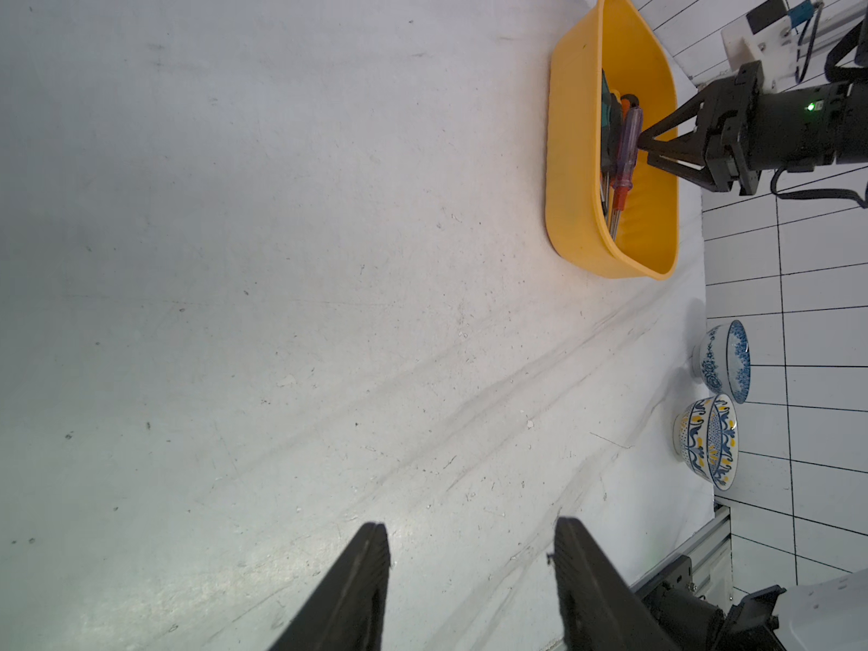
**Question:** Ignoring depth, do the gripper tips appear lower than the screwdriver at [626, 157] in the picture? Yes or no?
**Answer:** yes

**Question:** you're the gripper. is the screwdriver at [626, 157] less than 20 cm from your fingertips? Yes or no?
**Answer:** no

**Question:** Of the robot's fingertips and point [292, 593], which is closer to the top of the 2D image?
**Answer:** the robot's fingertips

